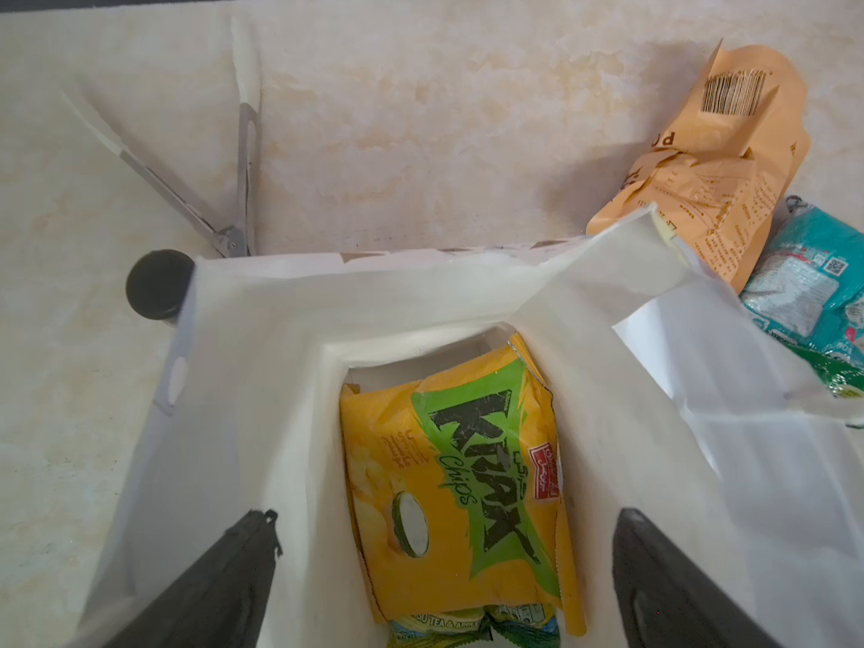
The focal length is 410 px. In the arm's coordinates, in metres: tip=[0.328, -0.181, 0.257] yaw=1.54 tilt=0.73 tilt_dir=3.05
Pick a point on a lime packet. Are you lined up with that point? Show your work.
Lime packet: at (442, 643)
Spot straight below the gripper: (418, 461)
Gap right in the image ≈ 0.019 m
Gap up in the image ≈ -0.115 m
Image right, in the arm's axes = (cos(yaw), sin(yaw)) = (cos(1.54), sin(1.54)) = (0.031, 1.000)
Image up, in the arm's axes = (-sin(yaw), cos(yaw)) = (-1.000, 0.031)
Move = gap right × image right + gap up × image up = 0.019 × (0.031, 1.000) + (-0.115) × (-1.000, 0.031) = (0.116, 0.015) m
Goal = tip + move = (0.328, -0.181) + (0.116, 0.015) = (0.444, -0.166) m
Length of the move = √(0.116² + 0.015²) = 0.117 m
Lined up (within 0.02 m)? 0.117 ≥ 0.02, so no
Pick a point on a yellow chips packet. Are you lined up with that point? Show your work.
Yellow chips packet: at (455, 494)
Spot straight below the gripper: (418, 461)
Gap right in the image ≈ 0.026 m
Gap up in the image ≈ -0.020 m
Image right, in the arm's axes = (cos(yaw), sin(yaw)) = (cos(1.54), sin(1.54)) = (0.031, 1.000)
Image up, in the arm's axes = (-sin(yaw), cos(yaw)) = (-1.000, 0.031)
Move = gap right × image right + gap up × image up = 0.026 × (0.031, 1.000) + (-0.020) × (-1.000, 0.031) = (0.021, 0.025) m
Goal = tip + move = (0.328, -0.181) + (0.021, 0.025) = (0.349, -0.156) m
Length of the move = √(0.021² + 0.025²) = 0.033 m
Lined up (within 0.02 m)? 0.033 ≥ 0.02, so no
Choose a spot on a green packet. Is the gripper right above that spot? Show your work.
Green packet: at (846, 377)
Spot straight below the gripper: (418, 461)
Gap right in the image ≈ 0.339 m
Gap up in the image ≈ 0.054 m
Image right, in the arm's axes = (cos(yaw), sin(yaw)) = (cos(1.54), sin(1.54)) = (0.031, 1.000)
Image up, in the arm's axes = (-sin(yaw), cos(yaw)) = (-1.000, 0.031)
Move = gap right × image right + gap up × image up = 0.339 × (0.031, 1.000) + 0.054 × (-1.000, 0.031) = (-0.043, 0.341) m
Goal = tip + move = (0.328, -0.181) + (-0.043, 0.341) = (0.285, 0.160) m
Length of the move = √((-0.043)² + 0.341²) = 0.344 m
Lined up (within 0.02 m)? 0.344 ≥ 0.02, so no
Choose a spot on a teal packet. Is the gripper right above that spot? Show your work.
Teal packet: at (822, 280)
Spot straight below the gripper: (418, 461)
Gap right in the image ≈ 0.341 m
Gap up in the image ≈ 0.132 m
Image right, in the arm's axes = (cos(yaw), sin(yaw)) = (cos(1.54), sin(1.54)) = (0.031, 1.000)
Image up, in the arm's axes = (-sin(yaw), cos(yaw)) = (-1.000, 0.031)
Move = gap right × image right + gap up × image up = 0.341 × (0.031, 1.000) + 0.132 × (-1.000, 0.031) = (-0.121, 0.345) m
Goal = tip + move = (0.328, -0.181) + (-0.121, 0.345) = (0.207, 0.164) m
Length of the move = √((-0.121)² + 0.345²) = 0.366 m
Lined up (within 0.02 m)? 0.366 ≥ 0.02, so no
